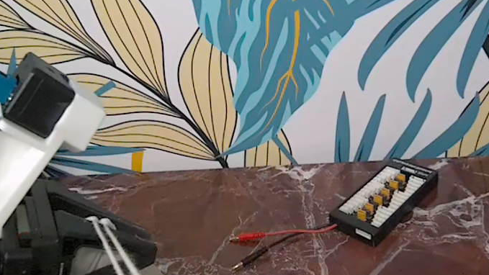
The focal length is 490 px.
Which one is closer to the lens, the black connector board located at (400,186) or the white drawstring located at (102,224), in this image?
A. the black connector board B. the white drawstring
B. the white drawstring
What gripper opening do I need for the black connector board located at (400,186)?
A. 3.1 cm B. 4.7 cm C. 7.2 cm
C. 7.2 cm
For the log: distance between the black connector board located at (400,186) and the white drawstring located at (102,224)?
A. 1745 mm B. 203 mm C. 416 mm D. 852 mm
C. 416 mm
